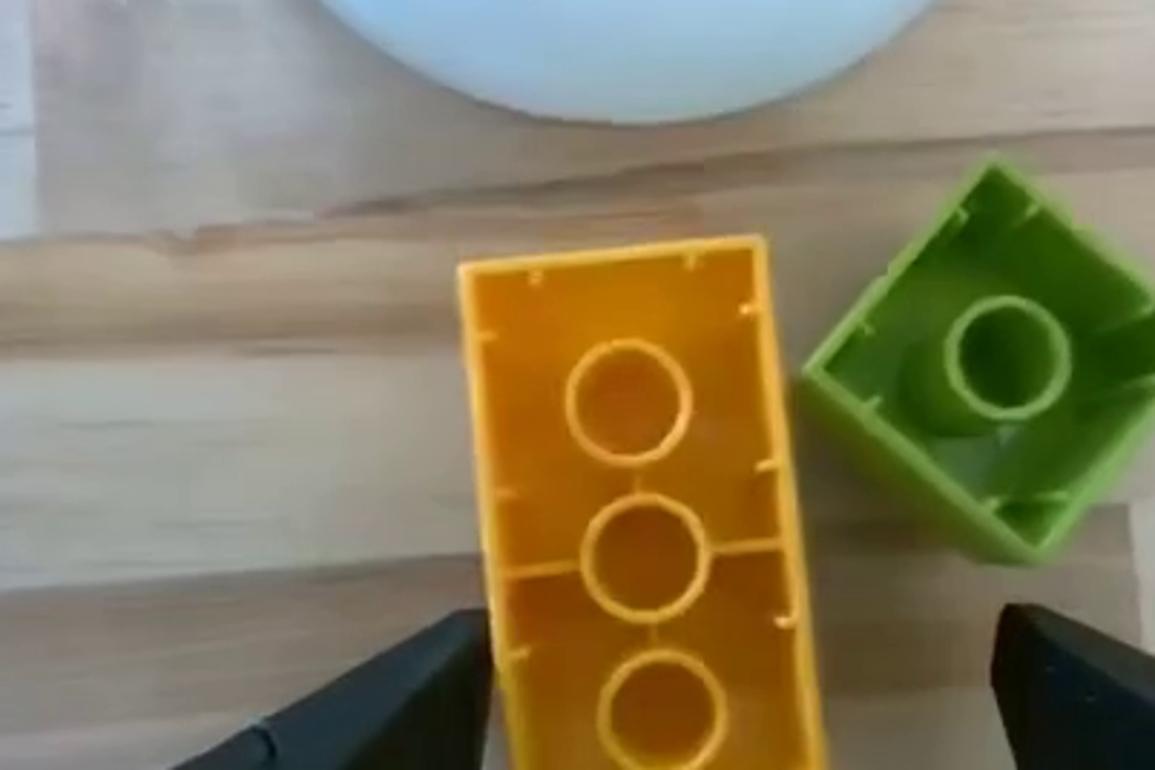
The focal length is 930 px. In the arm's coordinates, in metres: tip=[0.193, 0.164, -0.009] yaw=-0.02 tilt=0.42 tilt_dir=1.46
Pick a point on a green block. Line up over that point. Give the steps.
Green block: at (1004, 395)
Where the gripper would land: (752, 642)
Gap right in the image ~ 0.027 m
Gap up in the image ~ 0.028 m
Image right, in the arm's axes = (cos(yaw), sin(yaw)) = (cos(-0.02), sin(-0.02)) = (1.000, -0.020)
Image up, in the arm's axes = (-sin(yaw), cos(yaw)) = (0.020, 1.000)
Move = gap right * image right + gap up * image up = 0.027 * (1.000, -0.020) + 0.028 * (0.020, 1.000) = (0.028, 0.027) m
Target = tip + move = (0.193, 0.164) + (0.028, 0.027) = (0.221, 0.191) m
Distance to move = sqrt(0.028**2 + 0.027**2) = 0.039 m
Lined up to begin with (within 0.02 m)? 0.039 >= 0.02, so no
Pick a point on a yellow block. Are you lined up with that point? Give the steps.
Yellow block: at (645, 561)
Where the gripper would land: (752, 642)
Gap right in the image ~ -0.013 m
Gap up in the image ~ 0.010 m
Image right, in the arm's axes = (cos(yaw), sin(yaw)) = (cos(-0.02), sin(-0.02)) = (1.000, -0.020)
Image up, in the arm's axes = (-sin(yaw), cos(yaw)) = (0.020, 1.000)
Move = gap right * image right + gap up * image up = -0.013 * (1.000, -0.020) + 0.010 * (0.020, 1.000) = (-0.013, 0.010) m
Target = tip + move = (0.193, 0.164) + (-0.013, 0.010) = (0.180, 0.174) m
Distance to move = sqrt((-0.013)**2 + 0.010**2) = 0.016 m
Lined up (within 0.02 m)? 0.016 < 0.02, so yes
